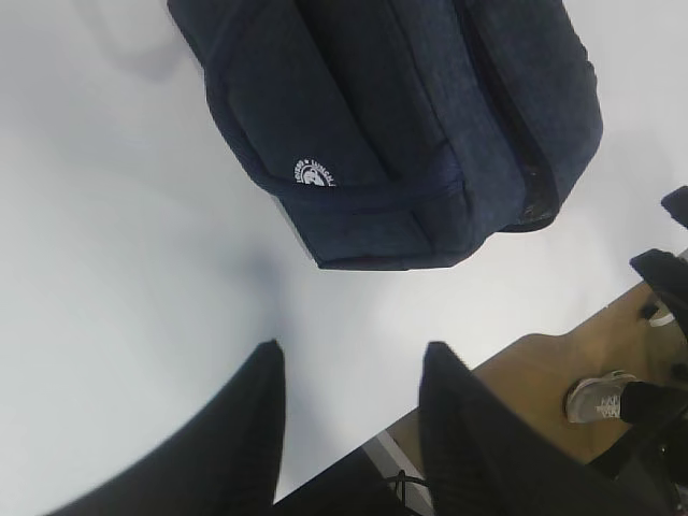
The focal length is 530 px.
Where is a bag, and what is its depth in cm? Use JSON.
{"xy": [412, 129], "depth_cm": 25.0}
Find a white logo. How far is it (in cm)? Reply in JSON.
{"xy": [309, 172], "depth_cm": 29.5}
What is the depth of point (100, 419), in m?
0.345
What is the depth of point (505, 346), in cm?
51.5
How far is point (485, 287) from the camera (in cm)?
50.2
